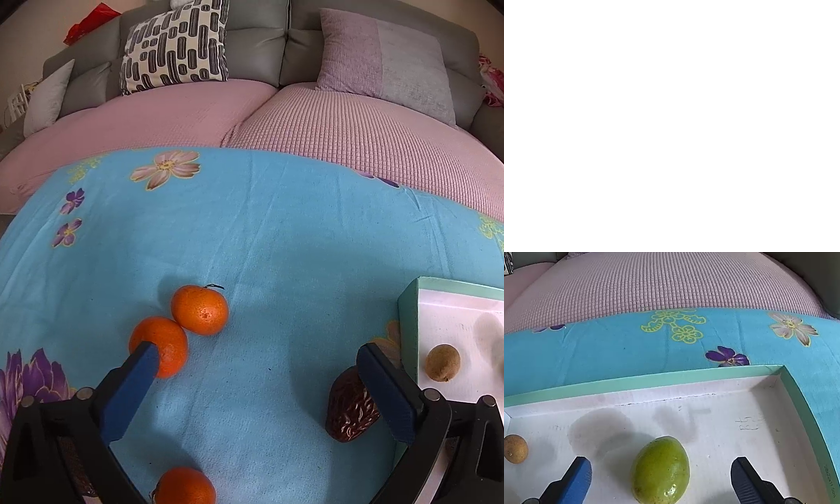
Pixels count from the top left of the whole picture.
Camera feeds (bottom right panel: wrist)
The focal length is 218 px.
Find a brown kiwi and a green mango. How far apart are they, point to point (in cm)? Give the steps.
Brown kiwi: at (514, 449), depth ≈ 15.6 cm
Green mango: at (661, 472), depth ≈ 12.5 cm
Gap in the image plane ≈ 12.7 cm
Depth gap = 15.6 − 12.5 = 3.1 cm
Straight-line distance = √(gap in the image plane² + depth gap²) = √(12.7² + 3.1²) = 13.1 cm
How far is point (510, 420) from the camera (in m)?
0.192
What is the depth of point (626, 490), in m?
0.151
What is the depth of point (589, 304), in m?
0.326
